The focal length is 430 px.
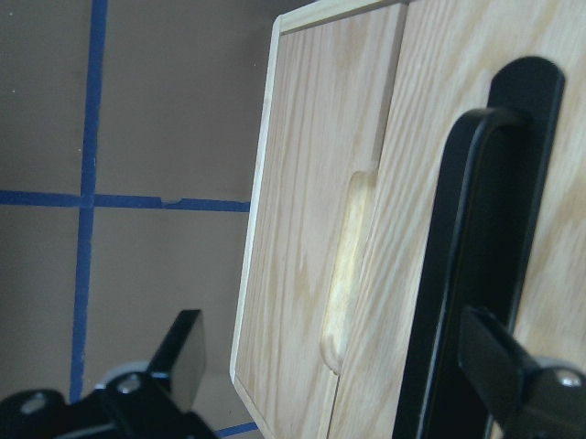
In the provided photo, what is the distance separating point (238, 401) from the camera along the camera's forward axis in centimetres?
44.7

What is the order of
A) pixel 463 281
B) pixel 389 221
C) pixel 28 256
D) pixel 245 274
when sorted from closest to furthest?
pixel 463 281
pixel 389 221
pixel 28 256
pixel 245 274

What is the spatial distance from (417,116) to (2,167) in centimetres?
28.0

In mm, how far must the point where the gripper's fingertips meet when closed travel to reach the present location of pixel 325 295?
119

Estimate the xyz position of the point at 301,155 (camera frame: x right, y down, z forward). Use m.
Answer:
(0.001, -0.045, 0.311)

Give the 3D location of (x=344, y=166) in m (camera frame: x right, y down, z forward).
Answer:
(0.027, -0.031, 0.263)

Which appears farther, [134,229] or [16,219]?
[134,229]

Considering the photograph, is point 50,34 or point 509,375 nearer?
point 509,375

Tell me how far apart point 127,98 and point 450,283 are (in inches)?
10.97

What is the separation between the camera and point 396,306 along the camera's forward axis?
0.700 ft

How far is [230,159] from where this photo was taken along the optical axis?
0.374 m

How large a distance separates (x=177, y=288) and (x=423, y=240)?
0.829 ft

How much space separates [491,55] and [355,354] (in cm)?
16.3

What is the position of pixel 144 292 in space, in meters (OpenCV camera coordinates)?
(-0.135, 0.064, 0.369)

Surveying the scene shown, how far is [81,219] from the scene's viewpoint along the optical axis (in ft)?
1.084

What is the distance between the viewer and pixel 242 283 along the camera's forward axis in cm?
40.5

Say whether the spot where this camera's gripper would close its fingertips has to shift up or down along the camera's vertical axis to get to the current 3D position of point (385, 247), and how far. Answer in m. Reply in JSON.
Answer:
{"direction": "up", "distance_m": 0.023}

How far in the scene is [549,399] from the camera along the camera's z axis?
0.095 meters

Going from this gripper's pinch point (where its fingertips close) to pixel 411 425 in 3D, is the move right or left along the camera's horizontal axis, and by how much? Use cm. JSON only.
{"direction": "right", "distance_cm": 3.0}

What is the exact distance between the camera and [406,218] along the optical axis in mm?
210

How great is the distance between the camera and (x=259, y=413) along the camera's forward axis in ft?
1.187

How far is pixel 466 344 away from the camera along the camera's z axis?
0.140 metres

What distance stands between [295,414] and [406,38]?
0.255 metres

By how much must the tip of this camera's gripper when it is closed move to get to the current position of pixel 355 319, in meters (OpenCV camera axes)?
(0.019, 0.018, 0.080)

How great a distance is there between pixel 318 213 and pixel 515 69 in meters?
0.153

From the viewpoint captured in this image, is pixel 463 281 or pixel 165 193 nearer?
pixel 463 281

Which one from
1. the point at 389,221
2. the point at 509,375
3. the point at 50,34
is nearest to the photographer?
the point at 509,375
